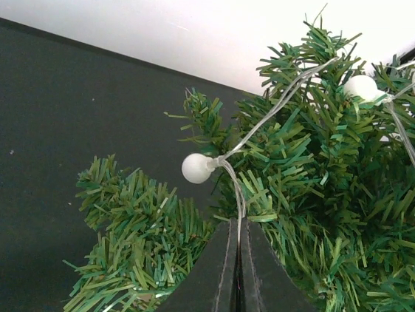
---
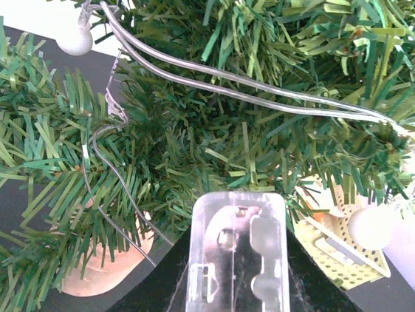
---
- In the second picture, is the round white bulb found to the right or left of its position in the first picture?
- Left
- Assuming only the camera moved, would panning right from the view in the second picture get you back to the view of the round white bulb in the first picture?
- No
